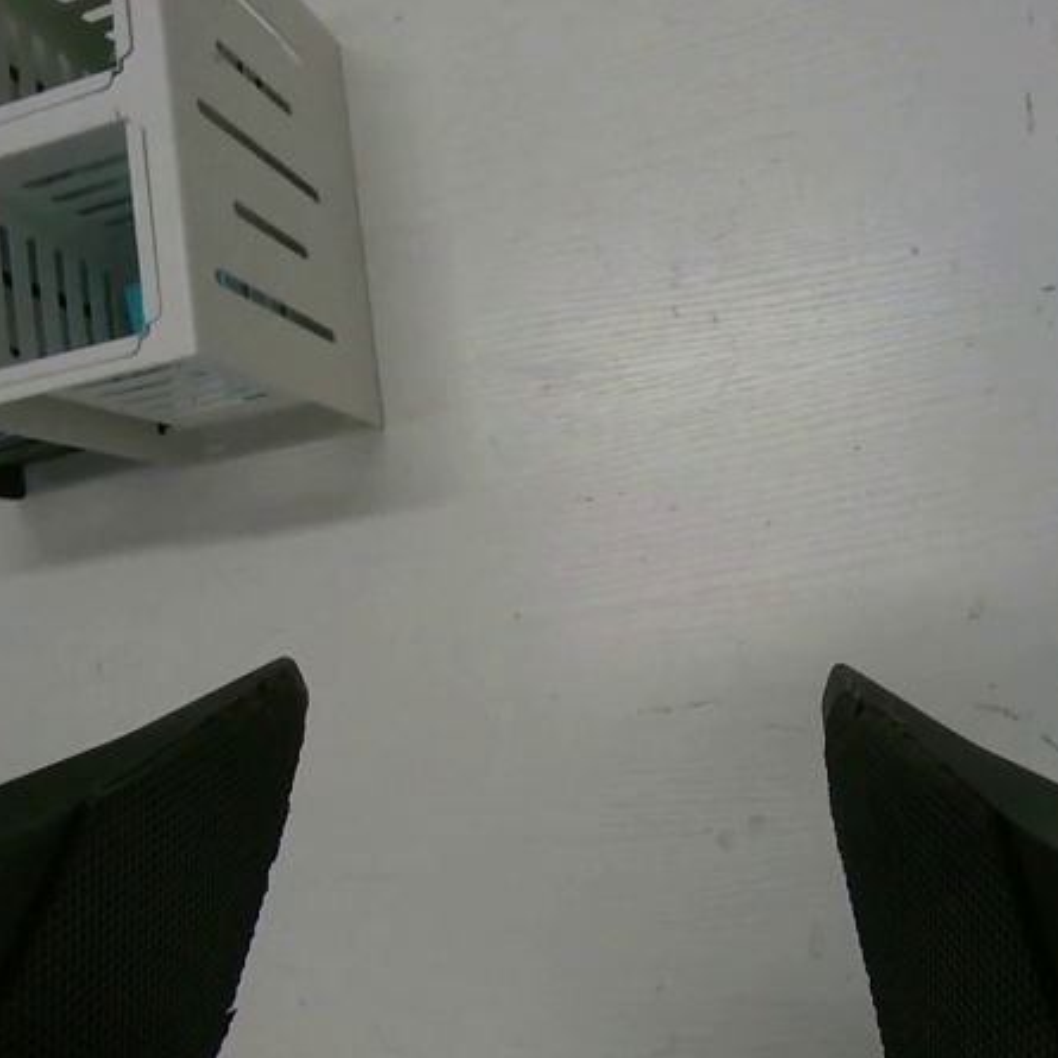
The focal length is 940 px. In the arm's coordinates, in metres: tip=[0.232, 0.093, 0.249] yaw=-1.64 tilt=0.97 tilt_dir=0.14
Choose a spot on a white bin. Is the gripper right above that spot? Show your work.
White bin: pixel (141, 186)
Going straight down, the gripper lands at: (753, 653)
Offset right in the picture ≈ -0.184 m
Offset up in the picture ≈ 0.155 m
Picture right, in the arm's axes = (cos(yaw), sin(yaw)) = (cos(-1.64), sin(-1.64)) = (-0.069, -0.998)
Picture up, in the arm's axes = (-sin(yaw), cos(yaw)) = (0.998, -0.069)
Move = offset right · picture right + offset up · picture up = -0.184 · (-0.069, -0.998) + 0.155 · (0.998, -0.069) = (0.167, 0.173) m
New position = tip + move = (0.232, 0.093) + (0.167, 0.173) = (0.399, 0.266) m
Length of the move = √(0.167² + 0.173²) = 0.240 m
Lined up (within 0.02 m)? 0.240 ≥ 0.02, so no
